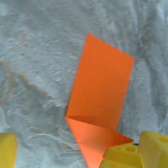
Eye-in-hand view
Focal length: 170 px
find the forward offset of the paper located at (101, 83) from the fingertips along the tool axis
Use meters.
Answer: 0.129 meters
The paper located at (101, 83) is on the left or the right of the end effector?
Answer: right
